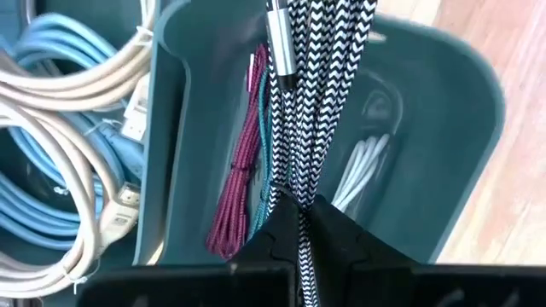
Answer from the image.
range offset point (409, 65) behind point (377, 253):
8.6 centimetres
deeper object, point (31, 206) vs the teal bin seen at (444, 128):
Point (31, 206)
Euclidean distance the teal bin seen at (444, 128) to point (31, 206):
29.0 centimetres
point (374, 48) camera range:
15.2 centimetres
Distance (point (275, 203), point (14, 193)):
23.1 centimetres
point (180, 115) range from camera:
15.4 centimetres
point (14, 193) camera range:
21.1 centimetres
